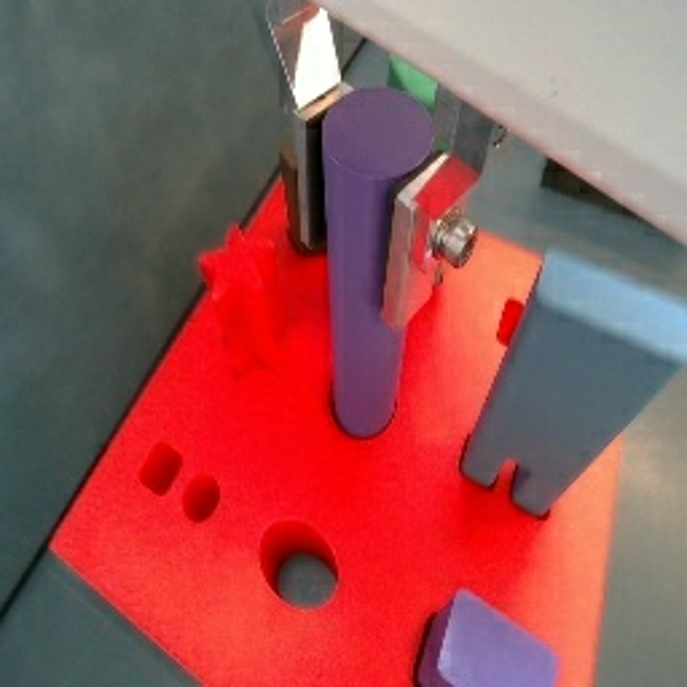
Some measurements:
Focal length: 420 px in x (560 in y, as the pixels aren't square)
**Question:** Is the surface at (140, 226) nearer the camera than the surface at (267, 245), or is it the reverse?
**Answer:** That's the surface at (267, 245).

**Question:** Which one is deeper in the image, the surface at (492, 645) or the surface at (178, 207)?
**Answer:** The surface at (178, 207) sits farther back.

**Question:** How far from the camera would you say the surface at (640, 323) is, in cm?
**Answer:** Close to 11.3 cm.

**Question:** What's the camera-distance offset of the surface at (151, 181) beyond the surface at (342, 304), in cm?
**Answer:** Around 13.9 cm, I think.

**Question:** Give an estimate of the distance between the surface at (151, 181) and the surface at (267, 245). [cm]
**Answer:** Around 14.6 cm.

